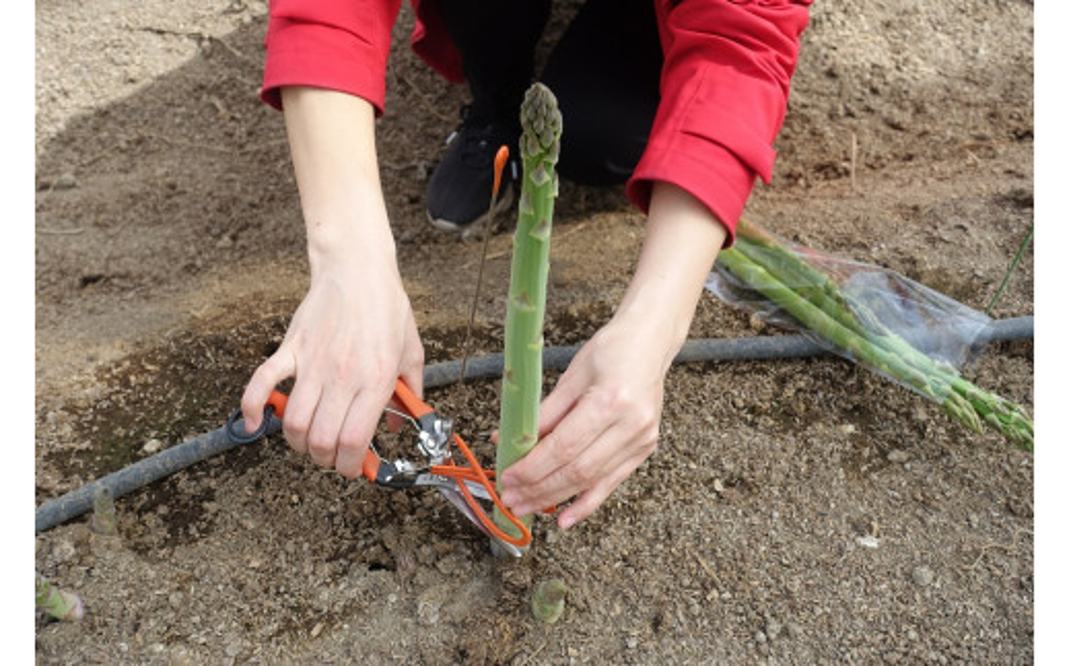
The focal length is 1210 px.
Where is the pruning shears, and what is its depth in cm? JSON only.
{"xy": [423, 471], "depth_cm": 81.8}
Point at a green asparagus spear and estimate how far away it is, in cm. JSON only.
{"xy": [528, 285], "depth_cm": 68.8}
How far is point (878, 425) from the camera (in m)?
1.005
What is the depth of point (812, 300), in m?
1.075
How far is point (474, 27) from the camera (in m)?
1.171
